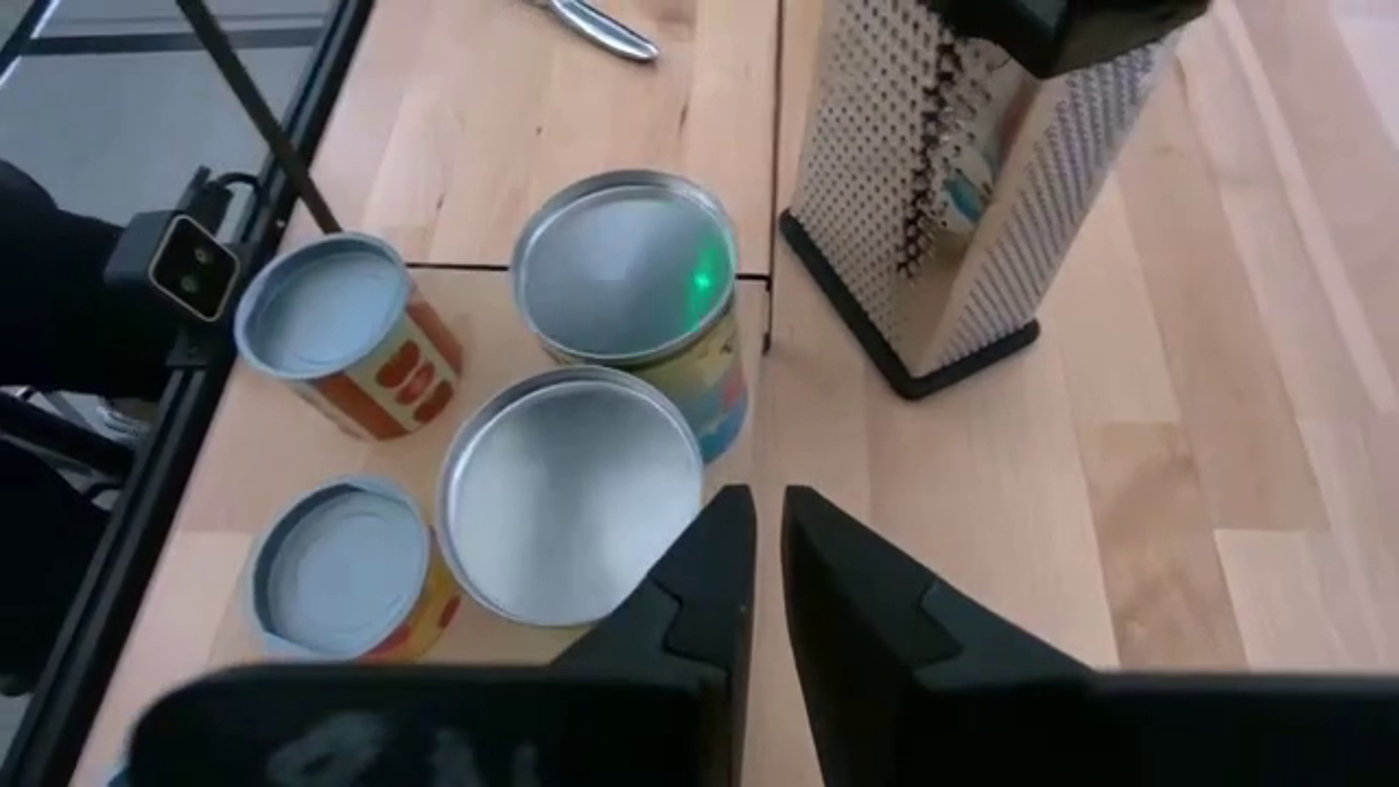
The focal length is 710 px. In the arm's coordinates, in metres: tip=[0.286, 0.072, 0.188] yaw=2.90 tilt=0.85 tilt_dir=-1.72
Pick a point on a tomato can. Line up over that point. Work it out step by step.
Tomato can: at (353, 589)
Going straight down, the gripper lands at: (776, 668)
Gap right in the picture ≈ -0.144 m
Gap up in the picture ≈ 0.018 m
Picture right, in the arm's axes = (cos(yaw), sin(yaw)) = (cos(2.90), sin(2.90)) = (-0.971, 0.239)
Picture up, in the arm's axes = (-sin(yaw), cos(yaw)) = (-0.239, -0.971)
Move = gap right × picture right + gap up × picture up = -0.144 × (-0.971, 0.239) + 0.018 × (-0.239, -0.971) = (0.136, -0.052) m
Target = tip + move = (0.286, 0.072) + (0.136, -0.052) = (0.422, 0.020) m
Length of the move = √(0.136² + (-0.052)²) = 0.146 m
Lined up before moving (within 0.02 m)? 0.146 ≥ 0.02, so no
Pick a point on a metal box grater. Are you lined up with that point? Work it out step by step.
Metal box grater: at (978, 97)
Going straight down, the gripper lands at: (776, 668)
Gap right in the picture ≈ 0.069 m
Gap up in the picture ≈ 0.145 m
Picture right, in the arm's axes = (cos(yaw), sin(yaw)) = (cos(2.90), sin(2.90)) = (-0.971, 0.239)
Picture up, in the arm's axes = (-sin(yaw), cos(yaw)) = (-0.239, -0.971)
Move = gap right × picture right + gap up × picture up = 0.069 × (-0.971, 0.239) + 0.145 × (-0.239, -0.971) = (-0.102, -0.124) m
Target = tip + move = (0.286, 0.072) + (-0.102, -0.124) = (0.184, -0.052) m
Length of the move = √((-0.102)² + (-0.124)²) = 0.161 m
Lined up (within 0.02 m)? 0.161 ≥ 0.02, so no
